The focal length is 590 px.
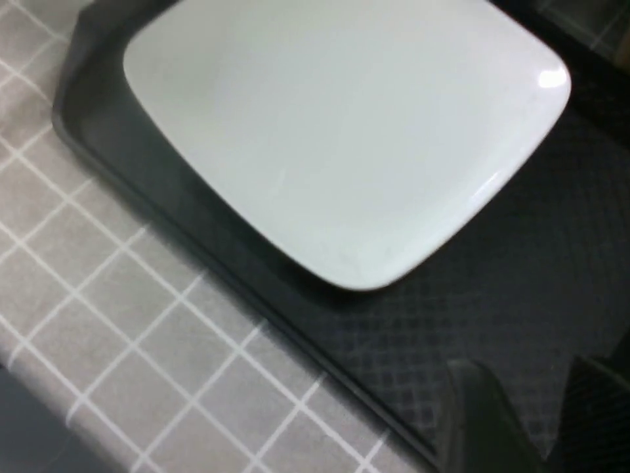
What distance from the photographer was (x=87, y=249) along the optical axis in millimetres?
371

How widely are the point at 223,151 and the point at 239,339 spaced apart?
0.124 metres

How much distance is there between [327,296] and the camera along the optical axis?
368 millimetres

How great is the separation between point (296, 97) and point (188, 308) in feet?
0.530

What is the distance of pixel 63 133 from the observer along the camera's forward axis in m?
0.386

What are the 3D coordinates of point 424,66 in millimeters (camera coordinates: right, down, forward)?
(78, -121, 427)

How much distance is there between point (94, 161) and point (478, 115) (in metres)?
0.258

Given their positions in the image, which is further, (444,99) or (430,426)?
(444,99)

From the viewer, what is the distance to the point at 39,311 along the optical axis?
355 mm

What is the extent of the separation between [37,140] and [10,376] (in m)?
0.152

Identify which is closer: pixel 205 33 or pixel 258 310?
pixel 258 310

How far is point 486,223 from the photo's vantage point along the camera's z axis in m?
0.393

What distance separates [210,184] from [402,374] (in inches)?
6.50

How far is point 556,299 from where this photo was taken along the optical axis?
379 mm

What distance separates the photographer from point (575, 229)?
396mm

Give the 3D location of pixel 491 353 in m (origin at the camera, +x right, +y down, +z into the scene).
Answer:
(0.108, 0.071, 0.364)

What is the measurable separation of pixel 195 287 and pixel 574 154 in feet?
0.896

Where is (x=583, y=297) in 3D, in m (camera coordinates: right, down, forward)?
(0.170, 0.039, 0.381)

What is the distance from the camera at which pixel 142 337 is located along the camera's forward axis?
35.5cm

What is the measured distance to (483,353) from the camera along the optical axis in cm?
36.4
